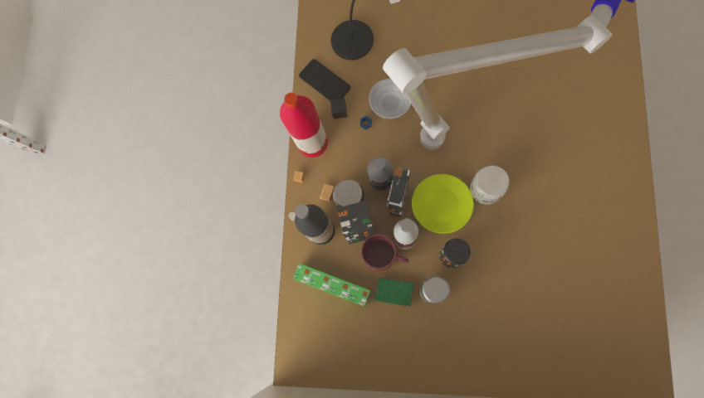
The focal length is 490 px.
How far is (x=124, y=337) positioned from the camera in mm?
2045

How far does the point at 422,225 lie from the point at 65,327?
1.68m

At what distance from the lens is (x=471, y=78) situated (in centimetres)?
141.0

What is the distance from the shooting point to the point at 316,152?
1.36 metres

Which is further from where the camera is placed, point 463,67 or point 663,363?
point 663,363

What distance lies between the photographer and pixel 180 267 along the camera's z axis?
2.09 metres

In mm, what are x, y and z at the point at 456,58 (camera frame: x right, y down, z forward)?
(185, -249, 861)

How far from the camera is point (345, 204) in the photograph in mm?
1325

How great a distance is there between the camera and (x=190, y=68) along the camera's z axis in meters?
2.29

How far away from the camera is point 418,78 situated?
0.83m

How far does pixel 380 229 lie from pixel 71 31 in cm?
201.4

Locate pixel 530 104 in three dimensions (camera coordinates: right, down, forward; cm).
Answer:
(50.5, -27.0, 137.9)

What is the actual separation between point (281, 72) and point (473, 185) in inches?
50.60

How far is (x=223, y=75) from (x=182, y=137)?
13.74 inches

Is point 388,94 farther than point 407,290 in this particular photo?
Yes

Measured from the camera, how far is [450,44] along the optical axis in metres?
1.44

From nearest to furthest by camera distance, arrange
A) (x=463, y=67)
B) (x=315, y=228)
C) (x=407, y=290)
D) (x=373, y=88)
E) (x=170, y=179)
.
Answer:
(x=463, y=67)
(x=315, y=228)
(x=407, y=290)
(x=373, y=88)
(x=170, y=179)

